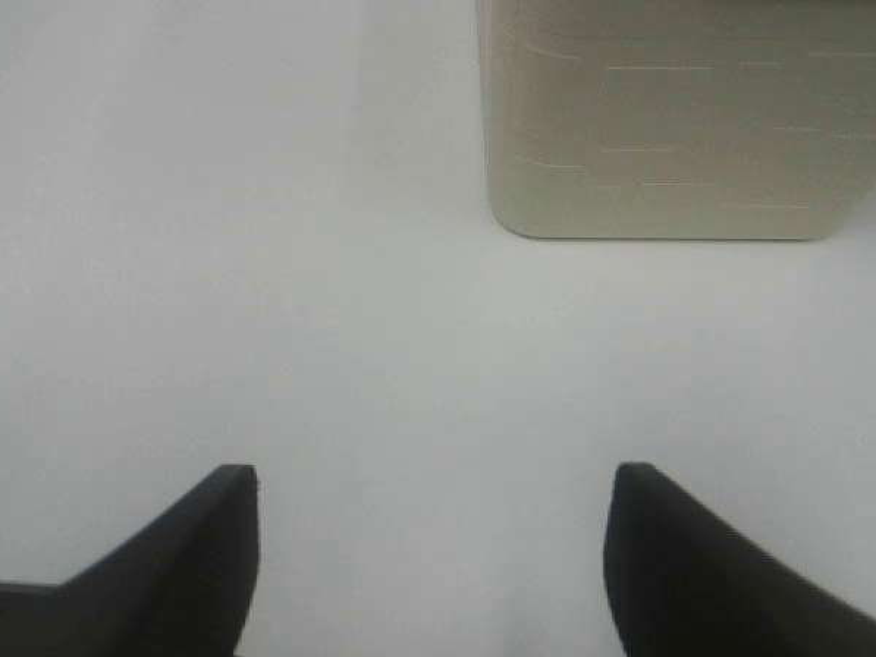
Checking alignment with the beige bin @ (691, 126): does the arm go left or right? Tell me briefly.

Relative to the end effector, the beige bin @ (691, 126) falls on the right.

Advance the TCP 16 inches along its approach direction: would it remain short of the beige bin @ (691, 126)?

no

